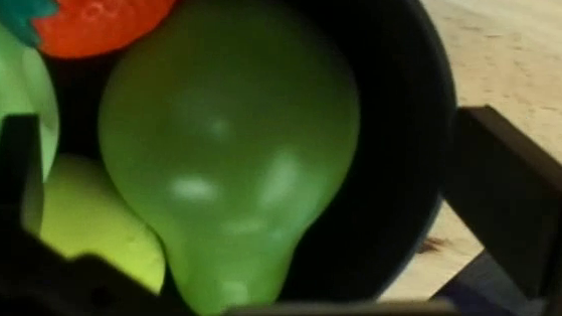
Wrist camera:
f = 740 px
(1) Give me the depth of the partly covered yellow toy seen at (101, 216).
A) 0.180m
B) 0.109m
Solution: A) 0.180m
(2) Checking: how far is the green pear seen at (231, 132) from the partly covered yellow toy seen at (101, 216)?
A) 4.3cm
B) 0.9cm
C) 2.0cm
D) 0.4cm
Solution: A) 4.3cm
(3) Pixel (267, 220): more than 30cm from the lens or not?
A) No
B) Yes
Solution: A) No
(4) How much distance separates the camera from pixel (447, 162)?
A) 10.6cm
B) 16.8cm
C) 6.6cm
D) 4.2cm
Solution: B) 16.8cm
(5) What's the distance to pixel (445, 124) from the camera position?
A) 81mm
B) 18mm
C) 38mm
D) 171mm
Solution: D) 171mm
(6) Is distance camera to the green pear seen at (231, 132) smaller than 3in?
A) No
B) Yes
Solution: A) No
